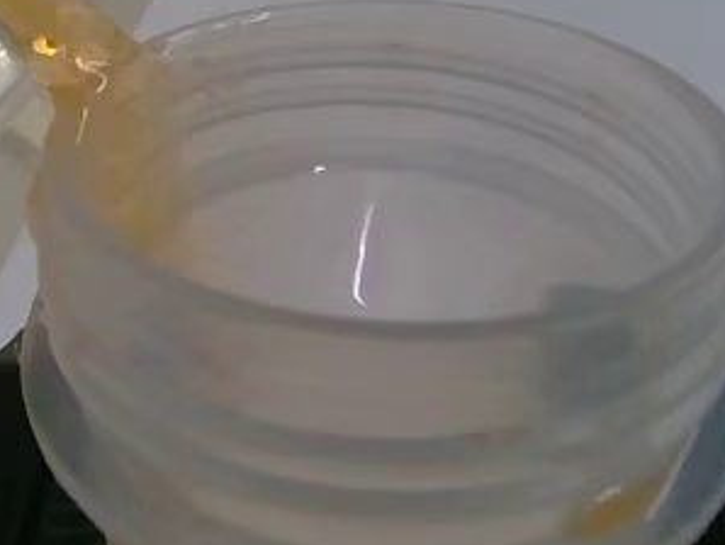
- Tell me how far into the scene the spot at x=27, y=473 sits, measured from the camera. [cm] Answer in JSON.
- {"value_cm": 6.4}
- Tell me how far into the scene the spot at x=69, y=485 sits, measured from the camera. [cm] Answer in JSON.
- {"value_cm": 6.6}
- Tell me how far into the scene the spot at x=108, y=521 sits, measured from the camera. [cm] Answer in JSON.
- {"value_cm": 6.7}
